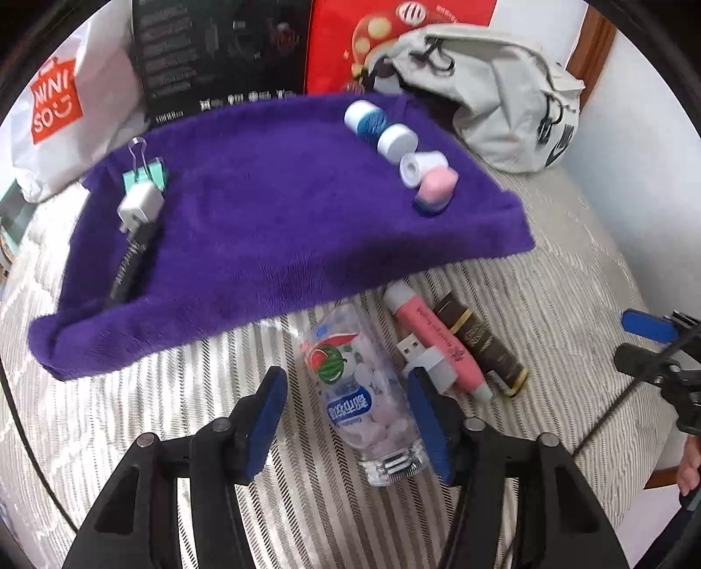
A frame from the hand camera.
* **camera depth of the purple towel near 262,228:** 17cm.
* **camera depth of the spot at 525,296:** 18cm.
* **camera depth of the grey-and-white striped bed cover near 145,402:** 11cm.
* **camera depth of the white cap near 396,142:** 20cm.
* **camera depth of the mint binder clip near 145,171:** 16cm.
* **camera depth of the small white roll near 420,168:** 19cm.
